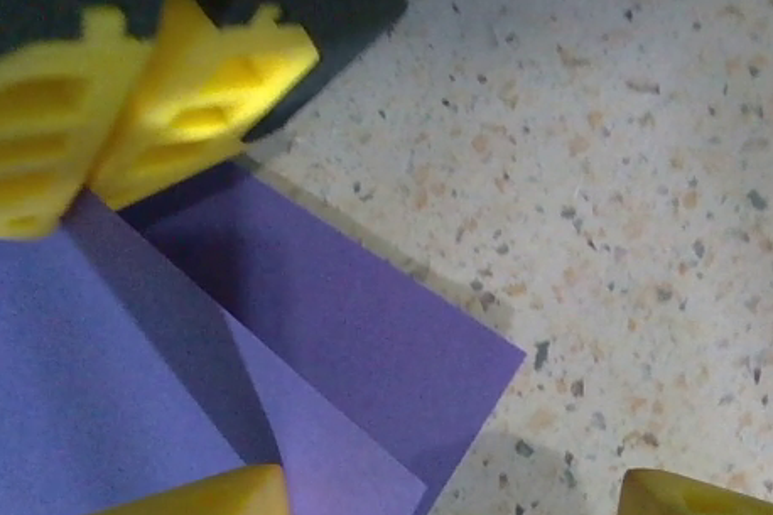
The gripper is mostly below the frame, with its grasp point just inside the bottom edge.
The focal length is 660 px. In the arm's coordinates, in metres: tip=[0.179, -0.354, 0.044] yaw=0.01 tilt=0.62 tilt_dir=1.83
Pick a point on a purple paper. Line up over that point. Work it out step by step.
Purple paper: at (399, 360)
Where the gripper would land: (482, 462)
Gap right in the image ≈ -0.016 m
Gap up in the image ≈ 0.019 m
Image right, in the arm's axes = (cos(yaw), sin(yaw)) = (cos(0.01), sin(0.01)) = (1.000, 0.010)
Image up, in the arm's axes = (-sin(yaw), cos(yaw)) = (-0.010, 1.000)
Move = gap right × image right + gap up × image up = -0.016 × (1.000, 0.010) + 0.019 × (-0.010, 1.000) = (-0.016, 0.019) m
Target = tip + move = (0.179, -0.354) + (-0.016, 0.019) = (0.163, -0.335) m
Distance to move = √((-0.016)² + 0.019²) = 0.025 m
Already lined up (within 0.02 m)? 0.025 ≥ 0.02, so no
